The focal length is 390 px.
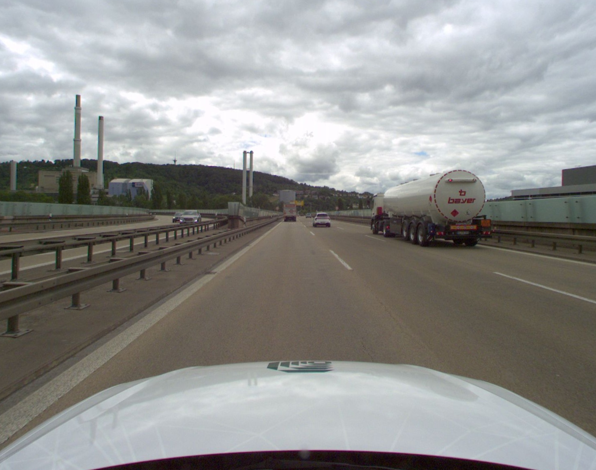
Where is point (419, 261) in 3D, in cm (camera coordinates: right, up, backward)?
(377, -79, -1228)

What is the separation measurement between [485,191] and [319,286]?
1099 cm

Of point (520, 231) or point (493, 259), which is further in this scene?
point (520, 231)

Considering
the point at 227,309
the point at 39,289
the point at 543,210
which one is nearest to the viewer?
the point at 39,289

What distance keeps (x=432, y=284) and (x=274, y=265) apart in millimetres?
4897

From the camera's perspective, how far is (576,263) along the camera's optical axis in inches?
464

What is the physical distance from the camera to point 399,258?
43.2 feet

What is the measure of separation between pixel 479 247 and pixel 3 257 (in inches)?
649

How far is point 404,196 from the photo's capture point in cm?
2108

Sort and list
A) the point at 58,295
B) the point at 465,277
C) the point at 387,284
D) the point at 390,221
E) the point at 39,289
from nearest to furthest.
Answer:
the point at 39,289, the point at 58,295, the point at 387,284, the point at 465,277, the point at 390,221

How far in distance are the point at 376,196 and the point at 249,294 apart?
22.4 m

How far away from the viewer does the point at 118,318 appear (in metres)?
5.61

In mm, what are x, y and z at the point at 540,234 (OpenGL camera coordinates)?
(9453, 34, -15471)

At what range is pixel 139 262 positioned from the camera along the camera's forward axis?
7.68 meters

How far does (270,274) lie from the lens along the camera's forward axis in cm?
996

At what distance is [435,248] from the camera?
1677 cm

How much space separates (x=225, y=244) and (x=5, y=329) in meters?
13.6

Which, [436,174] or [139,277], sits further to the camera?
[436,174]

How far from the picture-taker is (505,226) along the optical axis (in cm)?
2035

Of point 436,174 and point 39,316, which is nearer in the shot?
point 39,316

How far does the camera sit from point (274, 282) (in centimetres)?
895

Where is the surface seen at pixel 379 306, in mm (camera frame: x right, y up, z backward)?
(1318, -1144, -6518)

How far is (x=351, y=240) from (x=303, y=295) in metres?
15.4
